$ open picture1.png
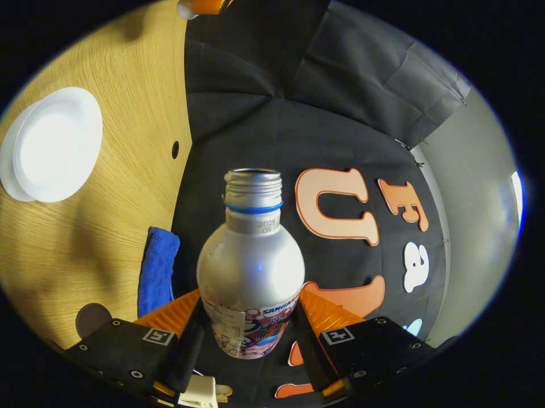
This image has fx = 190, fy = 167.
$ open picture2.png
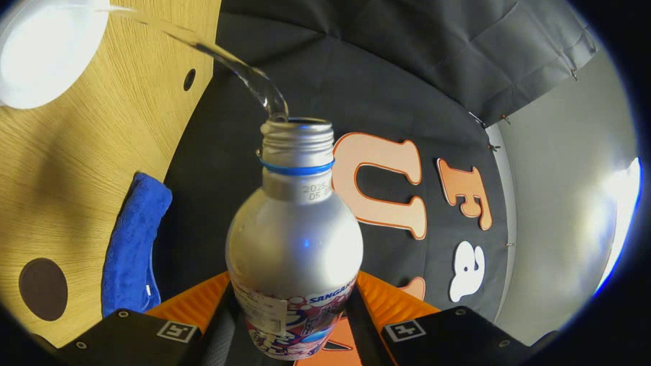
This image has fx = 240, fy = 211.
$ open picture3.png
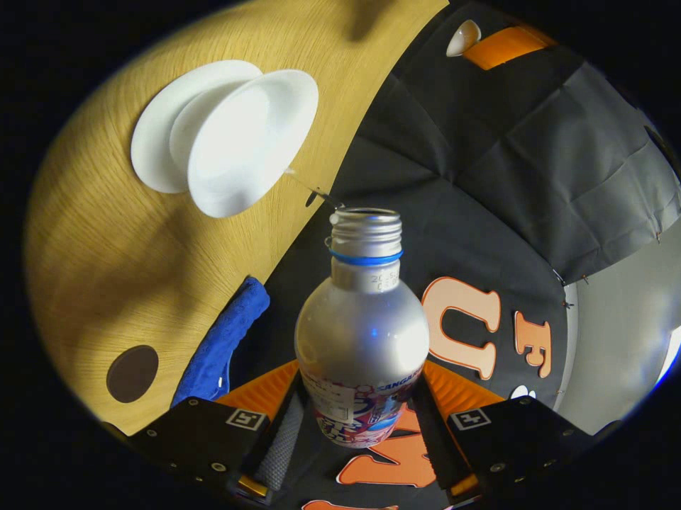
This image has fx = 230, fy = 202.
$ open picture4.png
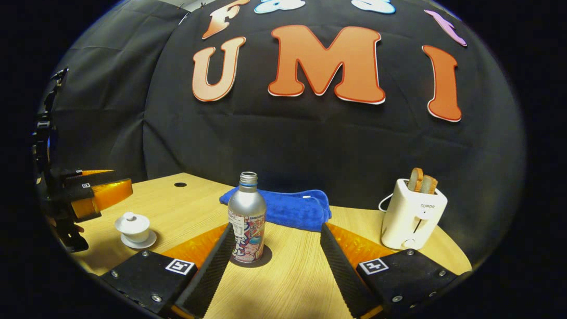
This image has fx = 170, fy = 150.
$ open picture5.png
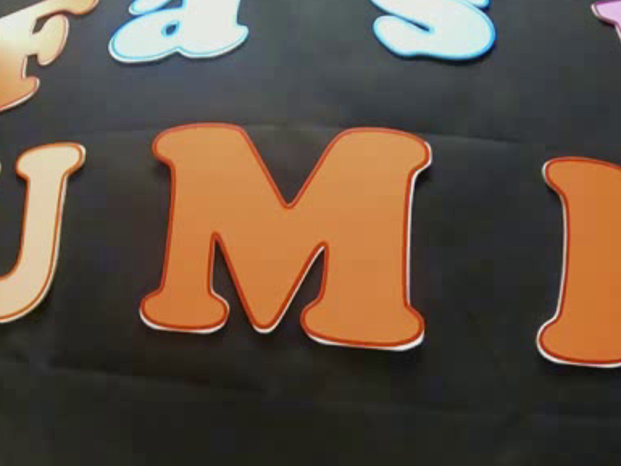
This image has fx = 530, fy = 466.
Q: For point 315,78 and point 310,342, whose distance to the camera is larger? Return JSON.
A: {"result": "point 315,78"}
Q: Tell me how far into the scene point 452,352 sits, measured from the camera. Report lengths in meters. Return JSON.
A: {"result_m": 0.588}
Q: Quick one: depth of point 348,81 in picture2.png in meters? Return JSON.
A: {"result_m": 0.646}
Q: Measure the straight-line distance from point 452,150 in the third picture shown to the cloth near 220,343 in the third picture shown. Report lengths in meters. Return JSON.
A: {"result_m": 0.829}
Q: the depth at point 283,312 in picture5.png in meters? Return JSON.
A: {"result_m": 0.617}
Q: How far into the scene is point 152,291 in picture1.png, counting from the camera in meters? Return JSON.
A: {"result_m": 0.243}
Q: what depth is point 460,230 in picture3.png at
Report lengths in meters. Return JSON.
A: {"result_m": 0.665}
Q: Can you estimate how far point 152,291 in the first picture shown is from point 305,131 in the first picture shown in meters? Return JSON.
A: {"result_m": 0.745}
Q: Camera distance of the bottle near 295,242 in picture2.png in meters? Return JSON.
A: {"result_m": 0.078}
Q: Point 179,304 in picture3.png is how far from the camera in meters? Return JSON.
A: {"result_m": 0.175}
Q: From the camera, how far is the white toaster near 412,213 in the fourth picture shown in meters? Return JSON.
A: {"result_m": 0.241}
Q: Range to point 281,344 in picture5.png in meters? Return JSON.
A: {"result_m": 0.612}
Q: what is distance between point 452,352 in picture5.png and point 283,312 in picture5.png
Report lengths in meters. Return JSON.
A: {"result_m": 0.211}
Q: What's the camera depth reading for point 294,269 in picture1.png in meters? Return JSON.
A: {"result_m": 0.085}
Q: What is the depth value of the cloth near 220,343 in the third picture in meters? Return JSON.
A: {"result_m": 0.275}
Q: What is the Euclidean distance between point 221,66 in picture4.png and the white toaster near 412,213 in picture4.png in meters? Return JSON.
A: {"result_m": 0.801}
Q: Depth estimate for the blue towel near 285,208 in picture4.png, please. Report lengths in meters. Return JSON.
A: {"result_m": 0.488}
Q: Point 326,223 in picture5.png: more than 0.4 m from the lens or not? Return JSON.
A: {"result": true}
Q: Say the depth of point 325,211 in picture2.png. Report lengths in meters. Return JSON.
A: {"result_m": 0.085}
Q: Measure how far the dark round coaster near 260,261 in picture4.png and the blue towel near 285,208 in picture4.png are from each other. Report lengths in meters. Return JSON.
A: {"result_m": 0.240}
